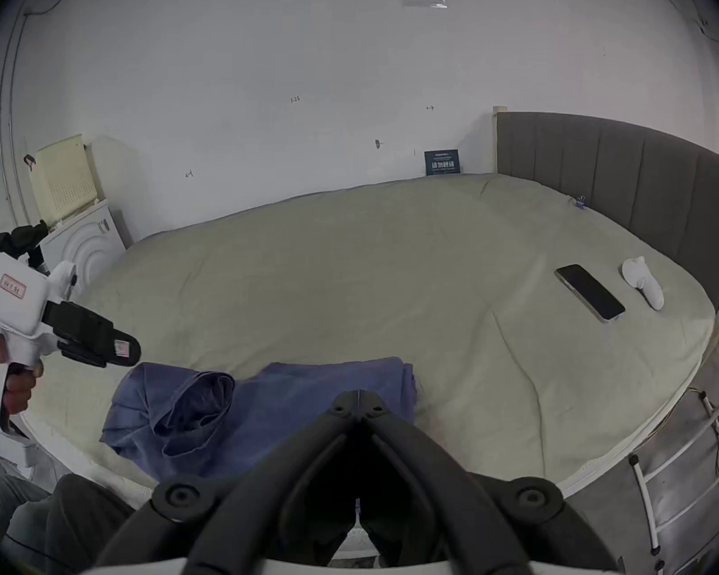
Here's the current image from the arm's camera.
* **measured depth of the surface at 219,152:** 101.8cm
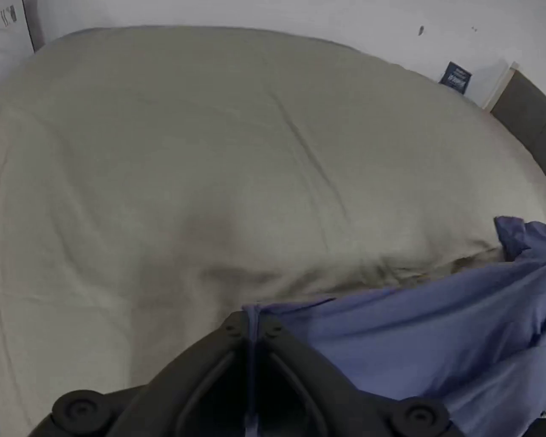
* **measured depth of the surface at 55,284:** 15.1cm
